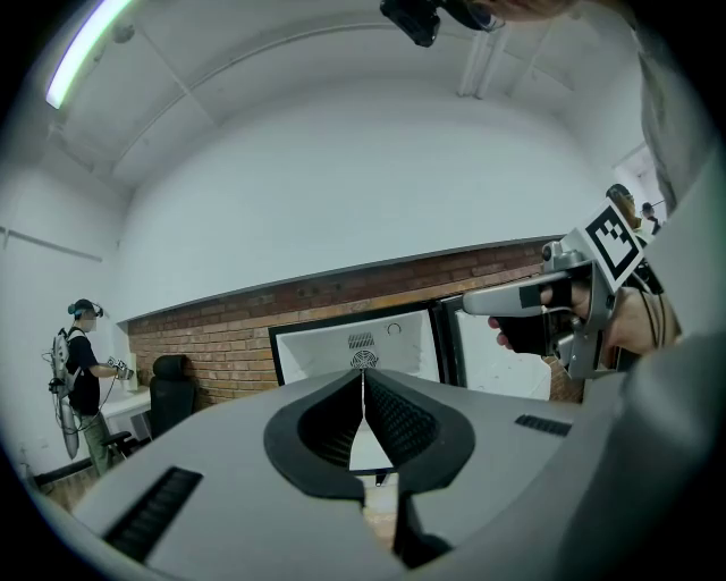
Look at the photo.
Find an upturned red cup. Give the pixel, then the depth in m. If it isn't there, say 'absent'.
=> absent
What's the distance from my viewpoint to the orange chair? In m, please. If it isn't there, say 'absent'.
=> absent
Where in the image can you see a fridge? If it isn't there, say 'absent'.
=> 390,335
